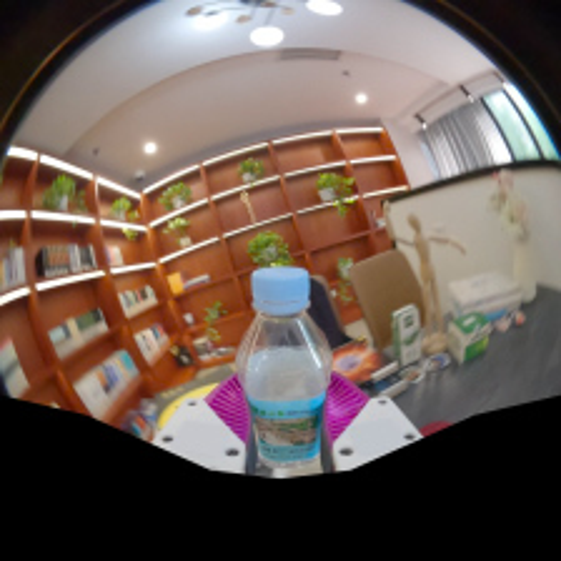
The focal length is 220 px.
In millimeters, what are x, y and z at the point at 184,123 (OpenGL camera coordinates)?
(-903, 1435, -1474)

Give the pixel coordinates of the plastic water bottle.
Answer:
(286,376)

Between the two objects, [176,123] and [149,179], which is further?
[149,179]

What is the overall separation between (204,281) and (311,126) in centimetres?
224.6

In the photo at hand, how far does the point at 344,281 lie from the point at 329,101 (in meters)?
2.072

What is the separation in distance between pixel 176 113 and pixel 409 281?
2.158 meters

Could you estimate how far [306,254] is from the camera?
2.313 meters

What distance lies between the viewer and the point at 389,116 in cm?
207.7

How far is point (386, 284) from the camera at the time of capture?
1.005 meters

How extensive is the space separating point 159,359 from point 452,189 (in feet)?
8.054

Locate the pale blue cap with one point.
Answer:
(284,291)

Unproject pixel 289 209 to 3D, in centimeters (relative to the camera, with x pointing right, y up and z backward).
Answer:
(8.0, 76.1, -229.4)

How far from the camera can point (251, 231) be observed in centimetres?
239.0

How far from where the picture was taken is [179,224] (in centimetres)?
213.6

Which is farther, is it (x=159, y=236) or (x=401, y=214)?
(x=159, y=236)

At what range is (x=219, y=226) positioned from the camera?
2.212m

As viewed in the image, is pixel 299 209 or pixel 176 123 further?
pixel 299 209

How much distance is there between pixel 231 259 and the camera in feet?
7.753

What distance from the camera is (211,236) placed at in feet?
7.726
